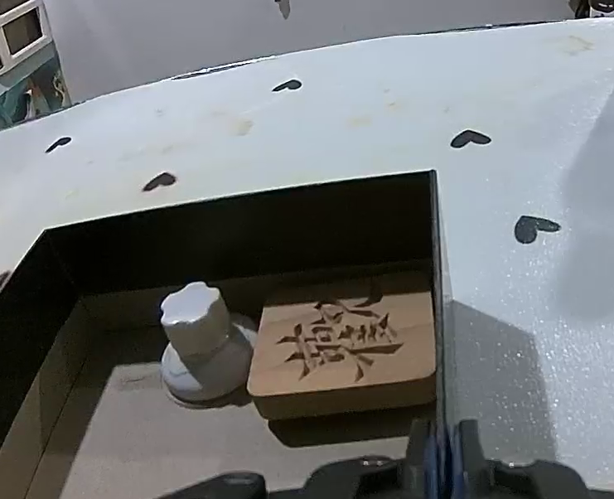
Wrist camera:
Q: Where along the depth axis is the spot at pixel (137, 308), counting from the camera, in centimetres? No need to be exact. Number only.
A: 32
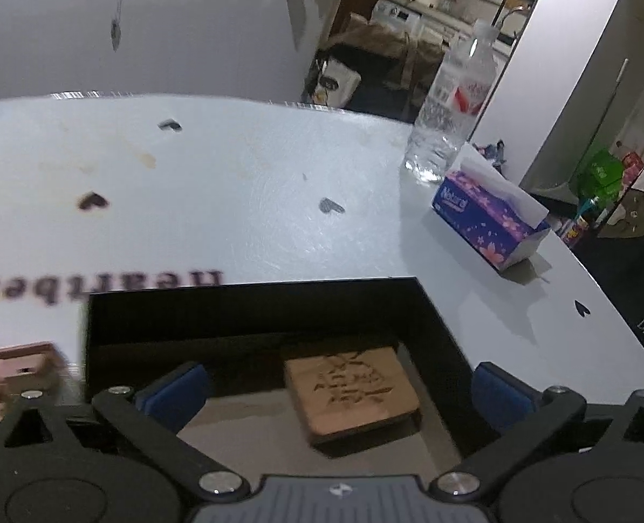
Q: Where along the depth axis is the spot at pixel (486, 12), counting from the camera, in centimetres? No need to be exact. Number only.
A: 225
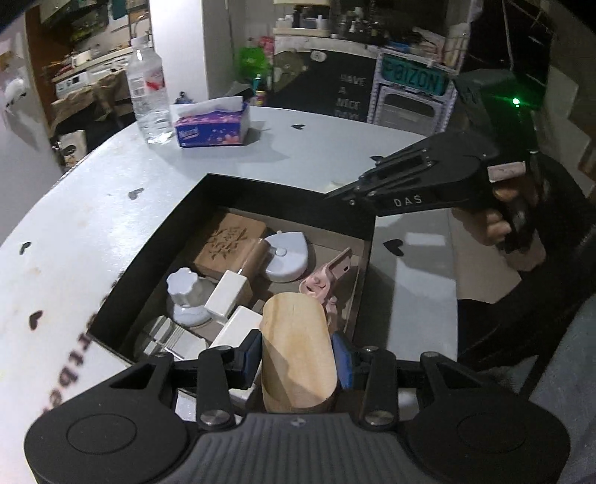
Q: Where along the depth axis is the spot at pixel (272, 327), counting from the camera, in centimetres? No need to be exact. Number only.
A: 14
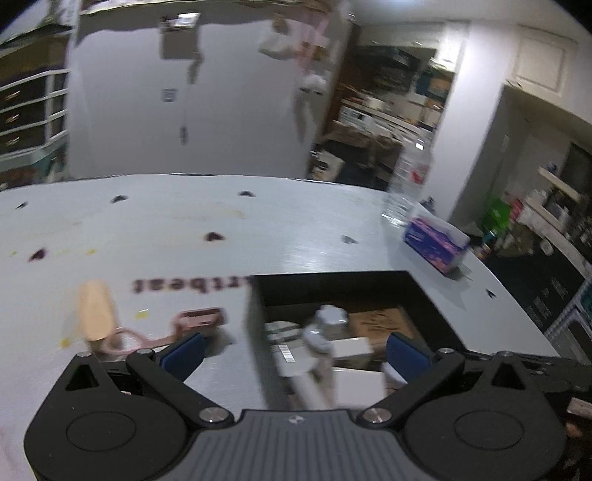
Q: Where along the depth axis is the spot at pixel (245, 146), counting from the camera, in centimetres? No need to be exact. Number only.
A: 111
